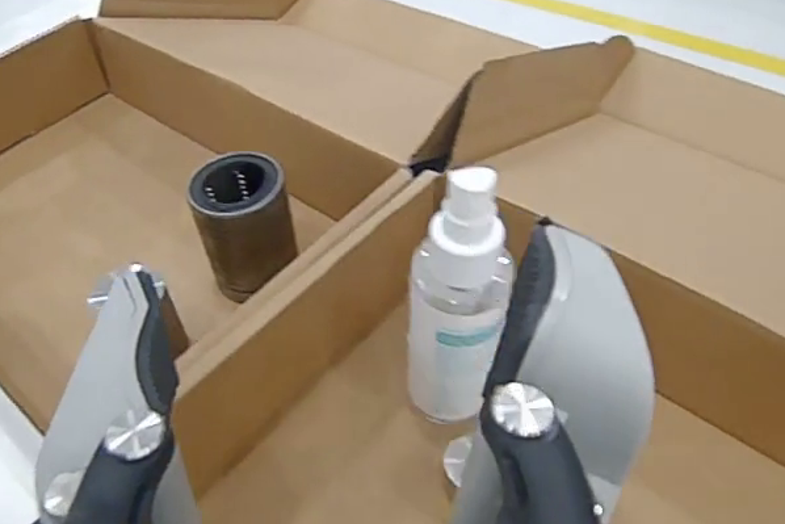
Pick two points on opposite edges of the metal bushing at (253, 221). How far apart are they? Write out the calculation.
True size ~ 4.7 cm
Edge pixels: (201, 237), (289, 211)
Size in the image = sqrt((289 - 201)**2 + (237 - 211)**2) = 92 px
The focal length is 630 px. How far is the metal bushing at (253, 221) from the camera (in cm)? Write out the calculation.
Distance = focal length * true size / size in the image = 630 * 4.7 / 92 = 32.2 cm
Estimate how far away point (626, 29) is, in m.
1.805
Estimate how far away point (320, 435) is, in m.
0.306
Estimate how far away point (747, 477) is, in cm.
27.1
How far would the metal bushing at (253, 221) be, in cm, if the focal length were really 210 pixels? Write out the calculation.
Distance = focal length * true size / size in the image = 210 * 4.7 / 92 = 10.7 cm
